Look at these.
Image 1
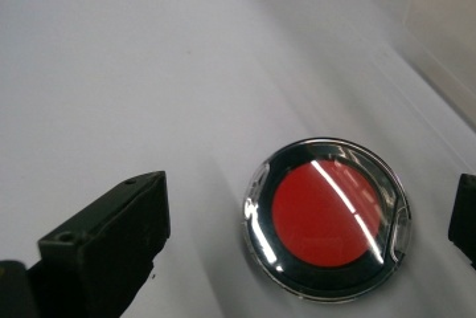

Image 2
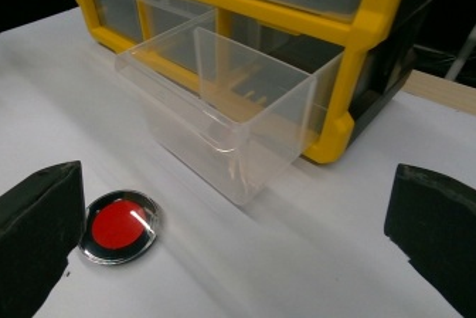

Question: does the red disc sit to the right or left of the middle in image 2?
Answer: left

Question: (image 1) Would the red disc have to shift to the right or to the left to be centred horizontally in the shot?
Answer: left

